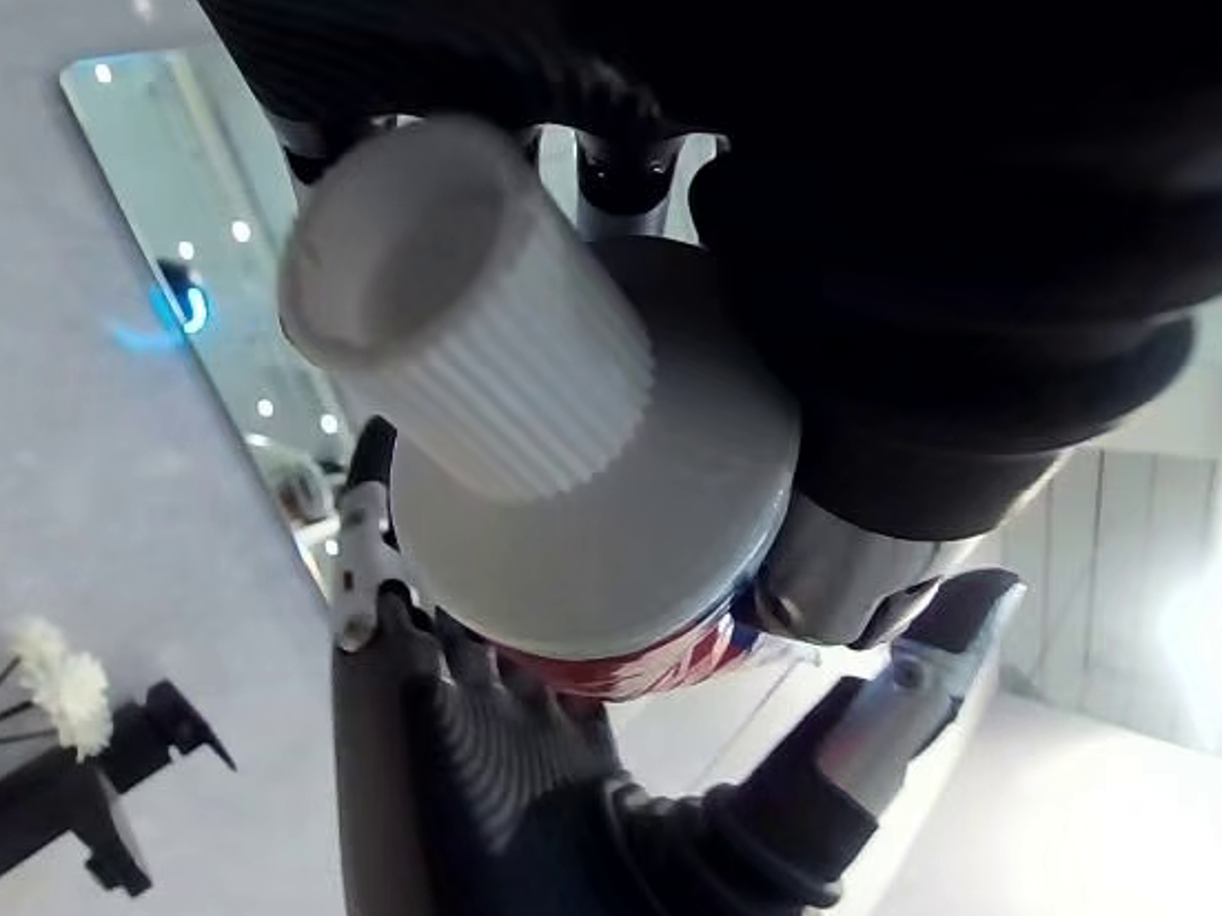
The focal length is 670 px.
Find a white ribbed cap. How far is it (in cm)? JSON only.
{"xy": [438, 285], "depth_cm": 6.4}
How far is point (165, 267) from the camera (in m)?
0.52
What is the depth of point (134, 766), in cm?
52.3
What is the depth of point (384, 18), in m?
0.07
